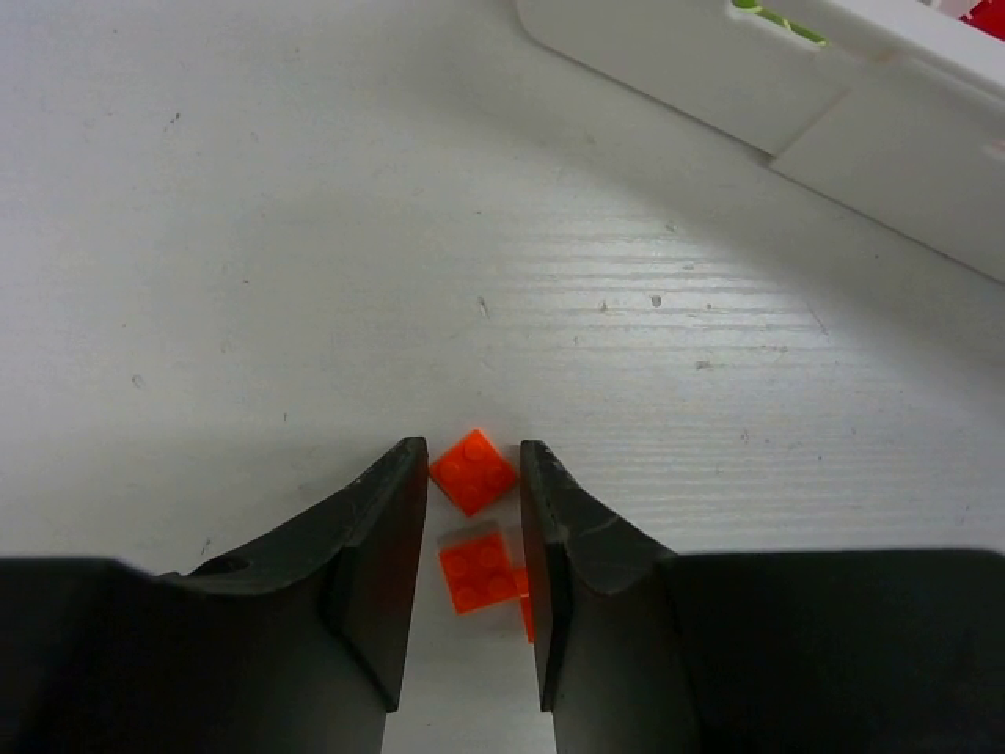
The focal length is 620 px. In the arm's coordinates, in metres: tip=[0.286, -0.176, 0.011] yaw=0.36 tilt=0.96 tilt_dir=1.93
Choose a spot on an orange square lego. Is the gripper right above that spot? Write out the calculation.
Orange square lego: pixel (468, 472)
Where the gripper would land: (482, 452)
Offset right in the picture ≈ -0.003 m
Offset up in the picture ≈ -0.005 m
Picture right, in the arm's axes = (cos(yaw), sin(yaw)) = (cos(0.36), sin(0.36)) = (0.936, 0.352)
Picture up, in the arm's axes = (-sin(yaw), cos(yaw)) = (-0.352, 0.936)
Move = offset right × picture right + offset up × picture up = -0.003 × (0.936, 0.352) + (-0.005) × (-0.352, 0.936) = (-0.001, -0.006) m
Target = tip + move = (0.286, -0.176) + (-0.001, -0.006) = (0.285, -0.182) m
Length of the move = √((-0.001)² + (-0.006)²) = 0.006 m
Lined up (within 0.02 m)? 0.006 < 0.02, so yes
